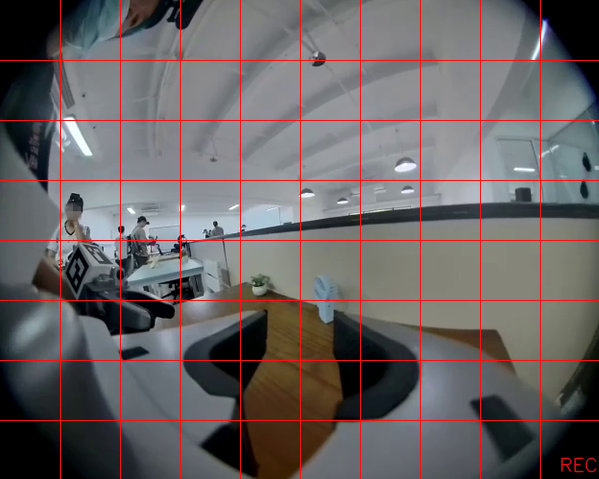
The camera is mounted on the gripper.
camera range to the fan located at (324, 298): 0.35 meters.
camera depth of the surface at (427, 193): 3.76 meters.
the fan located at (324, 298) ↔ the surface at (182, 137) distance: 4.64 meters.
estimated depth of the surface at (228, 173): 4.18 meters.
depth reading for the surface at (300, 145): 3.80 meters.
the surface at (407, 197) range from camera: 4.23 meters.
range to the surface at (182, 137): 2.62 meters.
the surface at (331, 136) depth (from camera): 3.43 meters.
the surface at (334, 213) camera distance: 5.93 meters.
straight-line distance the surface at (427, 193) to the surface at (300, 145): 4.39 meters.
